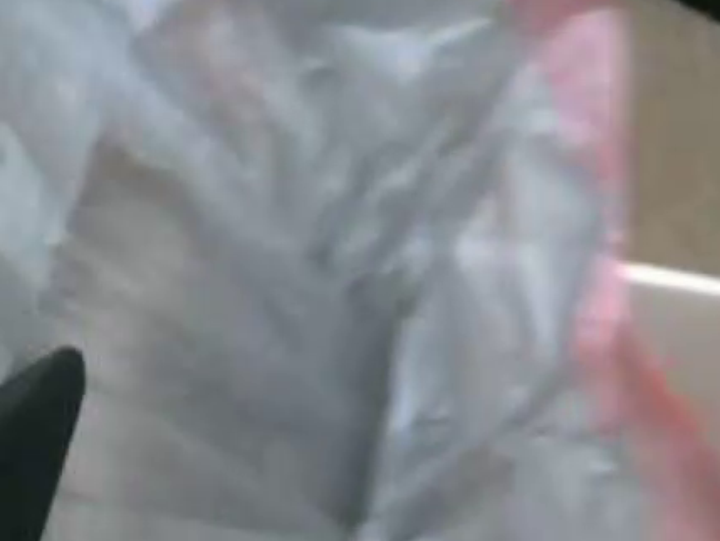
Where along the depth axis is pixel [675, 118], counting from the camera?
Answer: Approx. 86.3cm
What's the distance from my viewpoint to pixel [687, 209]?
Answer: Approx. 81.0cm
How far does pixel [646, 44] lie from the point of view of this shot?
Answer: Approx. 89.4cm
Find the depth of pixel [680, 64].
Answer: Approx. 91.1cm
Now find how far pixel [646, 44] is from pixel [687, 209].
Answer: Approx. 15.9cm
